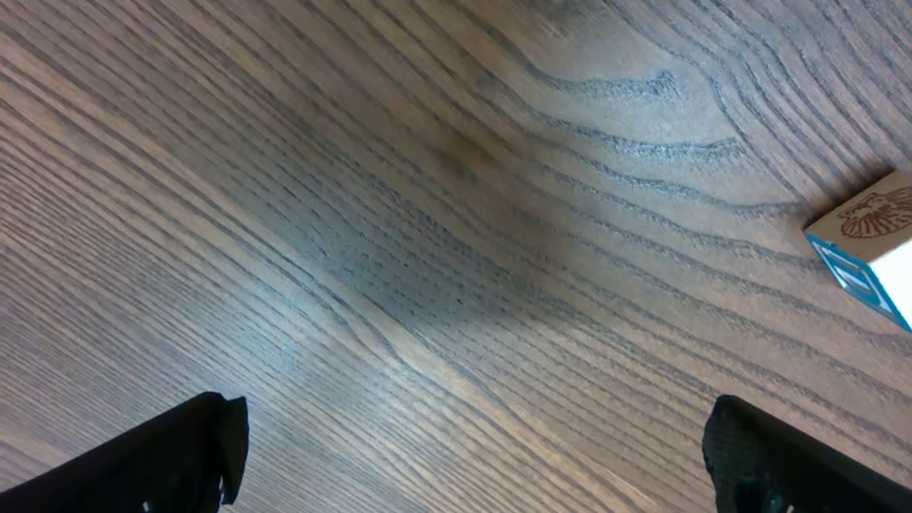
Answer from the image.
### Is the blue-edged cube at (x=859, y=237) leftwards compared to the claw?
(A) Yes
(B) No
B

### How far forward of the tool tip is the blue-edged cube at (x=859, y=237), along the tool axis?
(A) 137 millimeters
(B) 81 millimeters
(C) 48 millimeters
C

